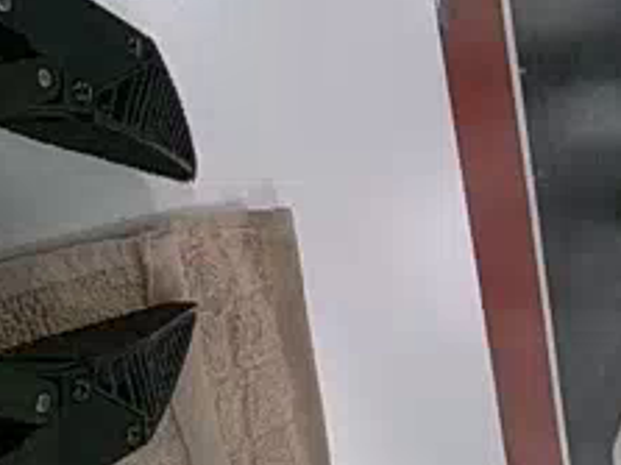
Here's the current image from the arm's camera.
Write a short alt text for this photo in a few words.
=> Open gripper at a towel's corner
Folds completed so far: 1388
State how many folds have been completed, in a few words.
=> 1388 folds
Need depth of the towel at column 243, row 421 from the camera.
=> about 0.7 feet
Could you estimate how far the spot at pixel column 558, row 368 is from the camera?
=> about 10.0 feet
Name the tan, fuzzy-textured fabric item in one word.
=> Towel
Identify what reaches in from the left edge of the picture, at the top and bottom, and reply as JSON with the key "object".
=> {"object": "gripper jaws"}
